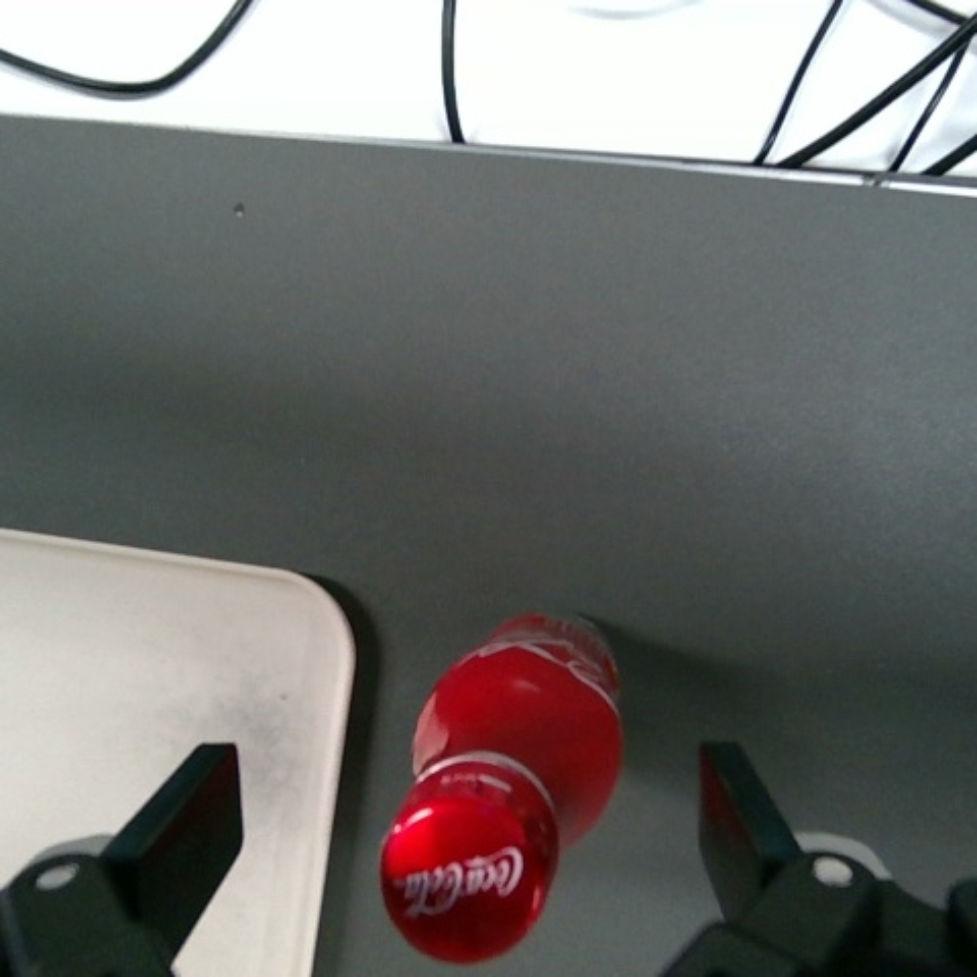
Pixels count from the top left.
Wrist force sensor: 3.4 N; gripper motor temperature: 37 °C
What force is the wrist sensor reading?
3.4 N
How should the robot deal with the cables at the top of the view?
Keep the gripper clear of them so it doesn't snag or pull them.
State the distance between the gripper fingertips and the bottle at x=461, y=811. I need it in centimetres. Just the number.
3.5
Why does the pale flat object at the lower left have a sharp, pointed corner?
Its corner is rounded, not pointed.
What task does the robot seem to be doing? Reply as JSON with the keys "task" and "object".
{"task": "reaching to grasp", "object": "red Coca-Cola bottle"}
